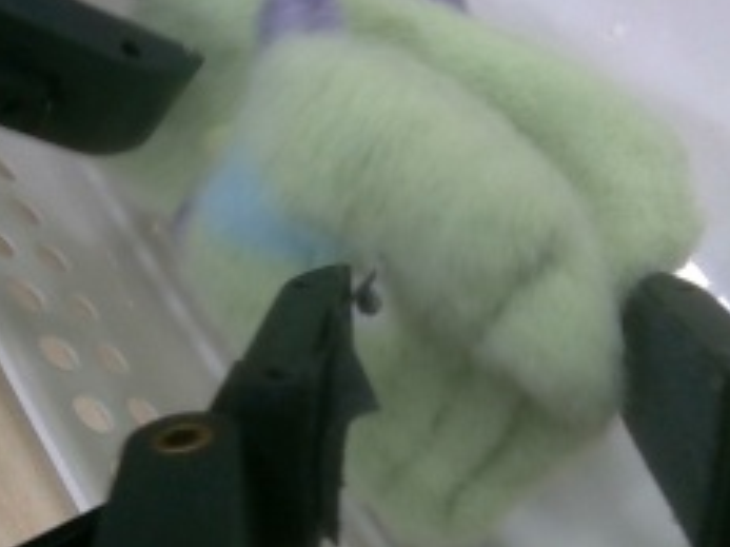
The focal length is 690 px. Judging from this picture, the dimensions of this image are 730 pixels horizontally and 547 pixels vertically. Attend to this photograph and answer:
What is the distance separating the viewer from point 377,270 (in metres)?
0.091

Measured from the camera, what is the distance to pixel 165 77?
89 millimetres

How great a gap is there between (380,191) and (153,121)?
0.106 ft

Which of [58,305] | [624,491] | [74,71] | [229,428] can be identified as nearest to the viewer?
[229,428]

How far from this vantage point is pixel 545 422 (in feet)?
0.282

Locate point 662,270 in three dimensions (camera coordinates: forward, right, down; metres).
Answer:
(0.089, 0.040, 0.000)

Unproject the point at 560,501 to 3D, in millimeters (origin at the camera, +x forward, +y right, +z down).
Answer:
(139, 41, 47)

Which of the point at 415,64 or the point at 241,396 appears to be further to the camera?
the point at 415,64

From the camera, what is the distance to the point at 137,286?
18.0 centimetres

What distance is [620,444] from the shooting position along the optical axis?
0.138 metres

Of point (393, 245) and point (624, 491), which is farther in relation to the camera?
point (624, 491)

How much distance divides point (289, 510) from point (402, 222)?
0.038 meters

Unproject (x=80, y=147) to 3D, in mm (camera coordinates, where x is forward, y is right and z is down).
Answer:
(95, -38, -17)

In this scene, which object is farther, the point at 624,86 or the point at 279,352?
the point at 624,86

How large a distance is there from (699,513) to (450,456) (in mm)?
32

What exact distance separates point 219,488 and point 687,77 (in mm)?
141

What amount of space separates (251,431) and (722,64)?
0.138 metres

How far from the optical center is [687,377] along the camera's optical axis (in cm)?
7.2

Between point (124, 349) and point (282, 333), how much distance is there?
0.113 m

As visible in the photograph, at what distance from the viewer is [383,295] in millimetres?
92

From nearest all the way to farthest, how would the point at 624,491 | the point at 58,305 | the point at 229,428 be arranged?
the point at 229,428
the point at 624,491
the point at 58,305

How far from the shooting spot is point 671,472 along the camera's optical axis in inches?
2.95

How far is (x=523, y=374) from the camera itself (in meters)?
0.083
